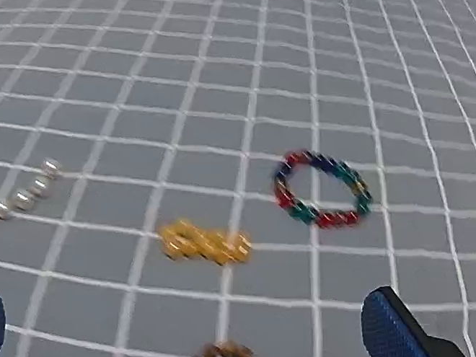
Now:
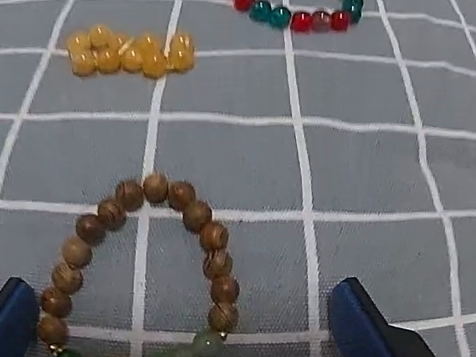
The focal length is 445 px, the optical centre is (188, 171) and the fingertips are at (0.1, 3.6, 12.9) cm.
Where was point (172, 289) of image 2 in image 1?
out of view
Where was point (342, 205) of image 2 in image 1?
out of view
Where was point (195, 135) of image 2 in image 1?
[251, 313]
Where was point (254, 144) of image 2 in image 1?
[288, 320]
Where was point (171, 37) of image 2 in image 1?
[234, 233]
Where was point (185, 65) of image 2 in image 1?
[245, 258]
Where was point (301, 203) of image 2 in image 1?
out of view
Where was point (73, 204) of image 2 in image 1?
[175, 355]
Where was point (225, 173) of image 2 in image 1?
[269, 340]
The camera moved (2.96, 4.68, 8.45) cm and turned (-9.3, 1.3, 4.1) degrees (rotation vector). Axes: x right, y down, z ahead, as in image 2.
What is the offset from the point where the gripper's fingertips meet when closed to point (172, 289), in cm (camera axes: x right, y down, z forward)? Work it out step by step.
In image 1: out of view, so can't triangulate
Depth by eye ≈ 12.3 cm
Right of the camera = (x − centre x) × depth / focal length = (172 − 188) × 12.3 / 445 = -0.4 cm
Down from the camera = (y − centre y) × depth / focal length = (289 − 171) × 12.3 / 445 = 3.3 cm
From the fingertips = (right, down, depth) − fingertips = (-0.4, 3.3, 12.3) − (0.1, 3.6, 12.9) = (-0.5, -0.3, -0.6) cm
Would the fingertips close on that exact spot? yes
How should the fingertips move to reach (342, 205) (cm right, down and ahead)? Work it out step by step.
In image 1: out of view, so can't triangulate
Depth by eye ≈ 13.7 cm
Right of the camera ≈ 5.0 cm
Down from the camera ≈ 1.1 cm
From the fingertips = (right, down, depth) − fingertips = (5.0, 1.1, 13.7) − (0.1, 3.6, 12.9) = (4.9, -2.5, 0.8) cm
Would the fingertips close on that exact spot? no
